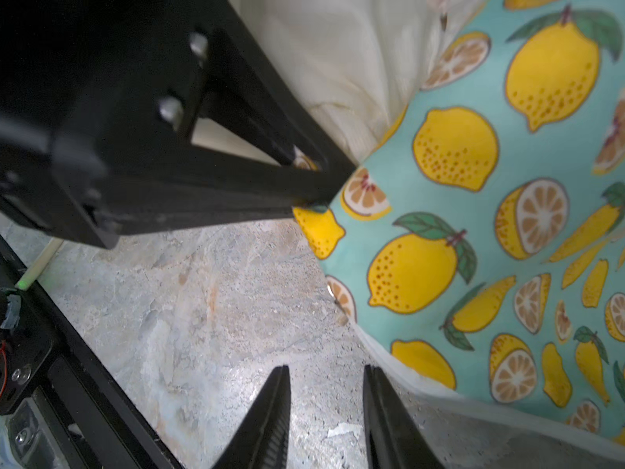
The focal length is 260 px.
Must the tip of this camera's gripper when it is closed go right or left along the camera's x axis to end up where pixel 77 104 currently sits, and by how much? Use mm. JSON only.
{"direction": "left", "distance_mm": 45}

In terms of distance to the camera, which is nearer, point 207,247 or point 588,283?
point 588,283

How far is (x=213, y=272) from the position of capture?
0.808ft

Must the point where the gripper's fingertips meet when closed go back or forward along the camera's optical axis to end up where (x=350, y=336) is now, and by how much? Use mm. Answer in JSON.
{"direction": "forward", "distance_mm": 95}

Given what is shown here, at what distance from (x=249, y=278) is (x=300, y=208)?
158 millimetres

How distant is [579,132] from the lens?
0.212 feet

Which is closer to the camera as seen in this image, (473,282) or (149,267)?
(473,282)

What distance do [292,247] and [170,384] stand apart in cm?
14.6

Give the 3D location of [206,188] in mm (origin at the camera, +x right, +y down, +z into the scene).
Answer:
(-25, -10, 62)

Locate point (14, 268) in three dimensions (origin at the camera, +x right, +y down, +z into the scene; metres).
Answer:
(-0.366, 0.039, 0.327)

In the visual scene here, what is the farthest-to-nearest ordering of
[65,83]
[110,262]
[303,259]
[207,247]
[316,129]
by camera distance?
[110,262]
[207,247]
[303,259]
[316,129]
[65,83]

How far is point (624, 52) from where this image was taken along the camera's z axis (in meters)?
0.061

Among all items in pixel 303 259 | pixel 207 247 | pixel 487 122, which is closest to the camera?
pixel 487 122

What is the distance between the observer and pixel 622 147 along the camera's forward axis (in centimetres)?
6.6

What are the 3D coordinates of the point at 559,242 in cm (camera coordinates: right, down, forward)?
(7.1, 0.2, 7.5)

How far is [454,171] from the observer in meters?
0.071

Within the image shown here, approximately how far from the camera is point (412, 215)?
73mm

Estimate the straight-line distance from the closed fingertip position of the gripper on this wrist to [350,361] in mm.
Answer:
97

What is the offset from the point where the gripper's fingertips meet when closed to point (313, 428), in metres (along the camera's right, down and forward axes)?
(-0.001, 0.070, 0.079)

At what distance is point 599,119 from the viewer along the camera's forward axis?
64 mm

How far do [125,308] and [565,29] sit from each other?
33.8 centimetres

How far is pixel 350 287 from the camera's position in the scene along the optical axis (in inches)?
3.11

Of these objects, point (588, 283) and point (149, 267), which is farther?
point (149, 267)

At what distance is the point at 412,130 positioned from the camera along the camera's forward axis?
0.254 feet

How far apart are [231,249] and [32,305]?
237 millimetres

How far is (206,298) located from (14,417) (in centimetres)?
21.1
